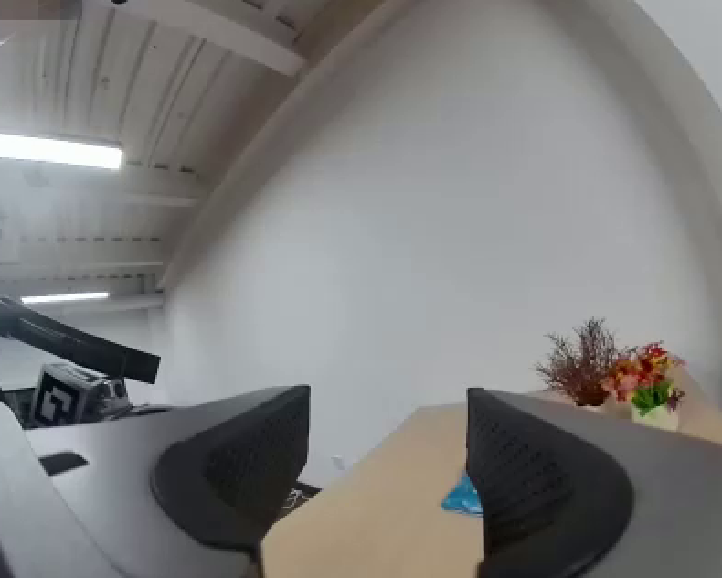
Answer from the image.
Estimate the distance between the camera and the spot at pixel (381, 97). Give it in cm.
around 116.1 cm

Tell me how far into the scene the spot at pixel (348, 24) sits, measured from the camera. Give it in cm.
around 106.7 cm

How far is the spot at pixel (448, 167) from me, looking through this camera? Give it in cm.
around 101.6 cm

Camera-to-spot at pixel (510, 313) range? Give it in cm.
around 94.1 cm

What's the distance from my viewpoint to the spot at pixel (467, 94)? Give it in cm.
around 90.6 cm

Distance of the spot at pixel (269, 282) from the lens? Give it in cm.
around 188.1 cm

